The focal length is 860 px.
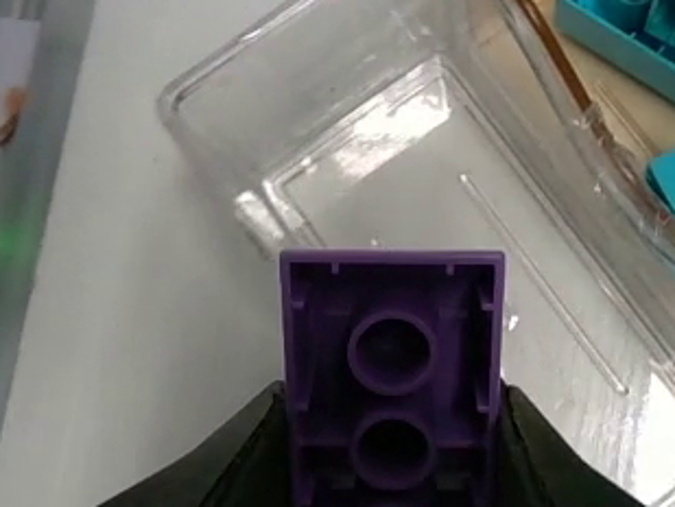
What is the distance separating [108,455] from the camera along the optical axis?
0.839 ft

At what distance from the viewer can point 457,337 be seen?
0.137 meters

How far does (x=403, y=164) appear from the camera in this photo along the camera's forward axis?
25.6cm

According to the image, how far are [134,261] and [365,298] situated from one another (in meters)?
0.145

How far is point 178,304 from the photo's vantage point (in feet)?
0.857

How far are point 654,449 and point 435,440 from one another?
118 mm

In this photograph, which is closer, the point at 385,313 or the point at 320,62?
the point at 385,313

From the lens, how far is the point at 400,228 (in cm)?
25.2

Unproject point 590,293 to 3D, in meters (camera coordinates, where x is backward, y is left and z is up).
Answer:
(-0.238, -0.072, -0.011)

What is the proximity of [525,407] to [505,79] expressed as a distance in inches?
5.16

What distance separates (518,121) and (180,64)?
107mm

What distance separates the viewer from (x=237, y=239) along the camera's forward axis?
0.262 metres

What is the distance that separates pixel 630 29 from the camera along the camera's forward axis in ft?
0.772

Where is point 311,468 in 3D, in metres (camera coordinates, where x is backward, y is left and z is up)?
(-0.140, 0.004, -0.036)

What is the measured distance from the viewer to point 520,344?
0.783 ft

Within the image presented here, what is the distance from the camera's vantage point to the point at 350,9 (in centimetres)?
21.6

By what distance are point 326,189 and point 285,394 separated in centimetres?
12.8

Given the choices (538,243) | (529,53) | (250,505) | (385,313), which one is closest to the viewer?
(250,505)

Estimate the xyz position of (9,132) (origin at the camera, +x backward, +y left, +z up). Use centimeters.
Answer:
(-29.9, 10.7, 4.0)

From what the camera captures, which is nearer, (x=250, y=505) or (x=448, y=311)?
(x=250, y=505)

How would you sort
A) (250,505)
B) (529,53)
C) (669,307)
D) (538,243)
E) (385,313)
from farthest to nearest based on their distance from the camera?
1. (538,243)
2. (669,307)
3. (529,53)
4. (385,313)
5. (250,505)

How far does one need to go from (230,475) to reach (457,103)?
0.580 ft

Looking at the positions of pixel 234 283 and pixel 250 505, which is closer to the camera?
pixel 250 505
